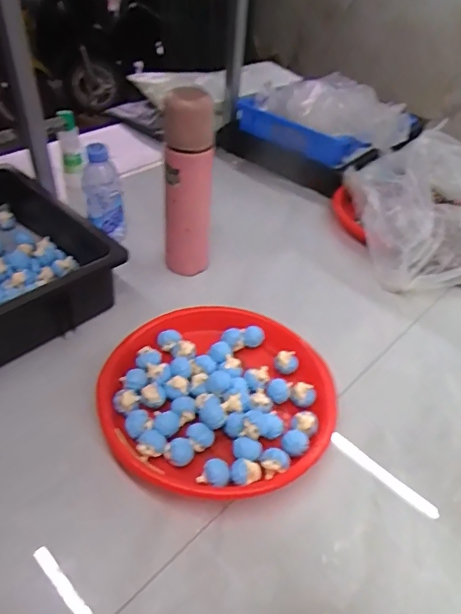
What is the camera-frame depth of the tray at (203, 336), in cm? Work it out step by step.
Opposite edges: (95, 402), (337, 402)
Real span across the line of sight ≈ 27.4 cm
Span in the image = 337 − 95 = 242 px
Focal length ≈ 480 px
Distance = focal length × real span / span in the image = 480 × 27.4 / 242 = 54.3 cm
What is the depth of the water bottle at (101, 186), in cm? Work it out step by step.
Opposite edges: (98, 142), (114, 240)
Real span across the line of sight ≈ 14.7 cm
Span in the image = √((114 − 98)² + (240 − 142)²) = 99 px
Distance = focal length × real span / span in the image = 480 × 14.7 / 99 = 71.3 cm
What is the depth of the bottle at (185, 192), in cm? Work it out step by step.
Opposite edges: (187, 87), (191, 275)
Real span across the line of sight ≈ 25.9 cm
Span in the image = √((191 − 187)² + (275 − 87)²) = 188 px
Distance = focal length × real span / span in the image = 480 × 25.9 / 188 = 66.1 cm
